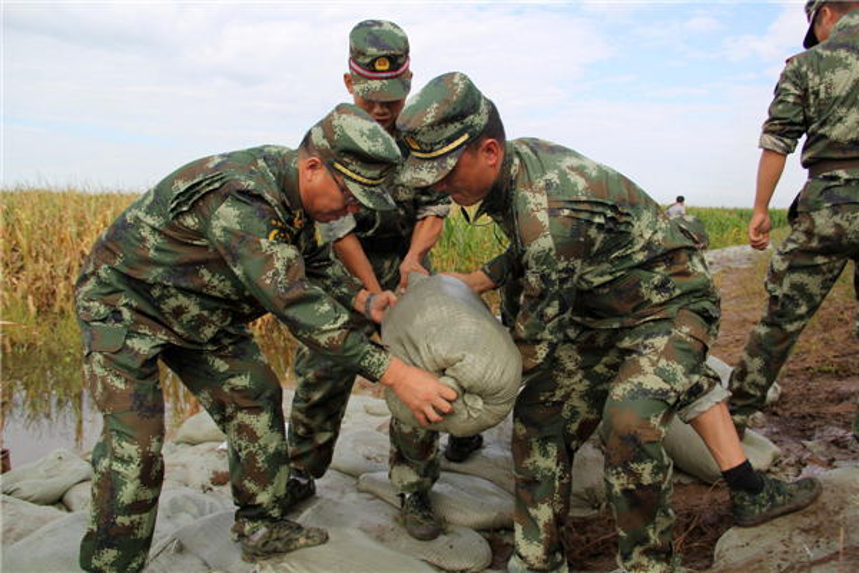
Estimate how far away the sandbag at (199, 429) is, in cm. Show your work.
Edges: (172, 439), (225, 439)
True span: about 33.6 cm
Apparent span = 225 - 172 = 53 px
Focal length: about 580 px
Distance = focal length * true span / apparent span = 580 * 33.6 / 53 = 367.7 cm
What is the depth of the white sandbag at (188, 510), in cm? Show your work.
Edges: (152, 541), (233, 506)
True span: about 41.9 cm
Apparent span = sqrt((233 - 152)^2 + (541 - 506)^2) = 88 px
Distance = focal length * true span / apparent span = 580 * 41.9 / 88 = 276.2 cm
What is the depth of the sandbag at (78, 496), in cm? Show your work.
Edges: (77, 483), (77, 511)
True span: about 14.2 cm
Apparent span = 511 - 483 = 28 px
Distance = focal length * true span / apparent span = 580 * 14.2 / 28 = 294.1 cm
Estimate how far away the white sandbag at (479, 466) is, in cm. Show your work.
Edges: (442, 458), (514, 482)
True span: about 38.1 cm
Apparent span = sqrt((514 - 442)^2 + (482 - 458)^2) = 76 px
Distance = focal length * true span / apparent span = 580 * 38.1 / 76 = 290.8 cm
